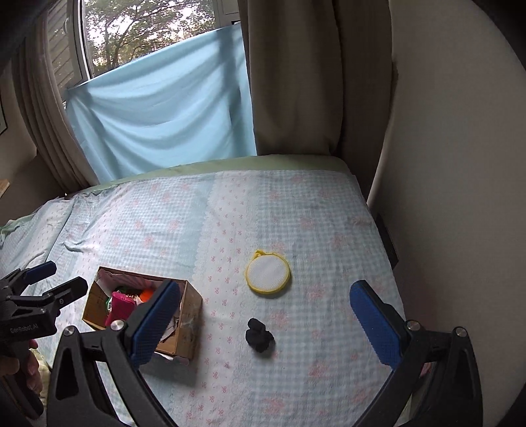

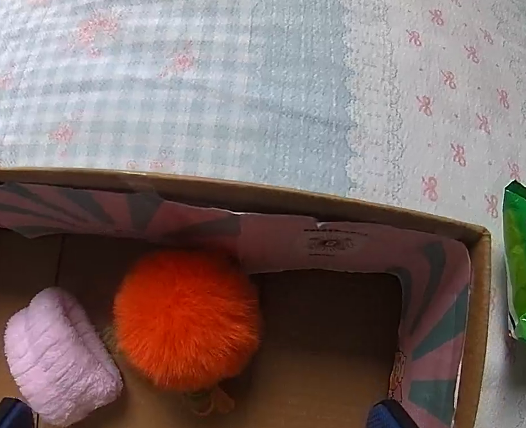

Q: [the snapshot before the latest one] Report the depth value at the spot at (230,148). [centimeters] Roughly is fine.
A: 107cm.
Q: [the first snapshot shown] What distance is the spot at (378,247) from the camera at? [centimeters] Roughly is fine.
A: 50cm.
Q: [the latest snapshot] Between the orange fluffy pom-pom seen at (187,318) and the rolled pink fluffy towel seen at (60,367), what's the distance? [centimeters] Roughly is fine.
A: 8cm.
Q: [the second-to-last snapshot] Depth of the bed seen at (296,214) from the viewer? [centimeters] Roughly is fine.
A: 61cm.
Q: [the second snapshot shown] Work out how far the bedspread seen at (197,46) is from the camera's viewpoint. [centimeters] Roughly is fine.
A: 27cm.
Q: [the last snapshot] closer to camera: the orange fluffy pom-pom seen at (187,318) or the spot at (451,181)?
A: The orange fluffy pom-pom seen at (187,318).
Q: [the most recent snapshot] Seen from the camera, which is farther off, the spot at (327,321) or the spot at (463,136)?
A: The spot at (463,136).
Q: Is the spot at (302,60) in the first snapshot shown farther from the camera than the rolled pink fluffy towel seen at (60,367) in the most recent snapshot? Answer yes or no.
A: Yes.
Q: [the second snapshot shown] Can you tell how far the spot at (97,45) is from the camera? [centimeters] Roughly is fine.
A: 28cm.
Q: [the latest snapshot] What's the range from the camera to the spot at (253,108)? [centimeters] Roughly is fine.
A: 26cm.
